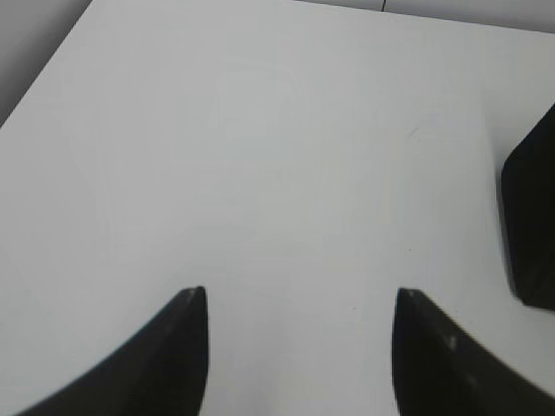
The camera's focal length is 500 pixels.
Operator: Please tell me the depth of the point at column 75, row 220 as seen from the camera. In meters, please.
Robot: about 0.405 m
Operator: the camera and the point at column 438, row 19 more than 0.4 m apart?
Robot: yep
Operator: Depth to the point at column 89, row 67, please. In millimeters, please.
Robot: about 535 mm
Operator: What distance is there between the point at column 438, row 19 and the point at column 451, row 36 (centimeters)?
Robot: about 4.3 cm
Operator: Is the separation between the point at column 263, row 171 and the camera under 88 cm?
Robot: yep
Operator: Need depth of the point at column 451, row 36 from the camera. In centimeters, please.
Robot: about 64.1 cm
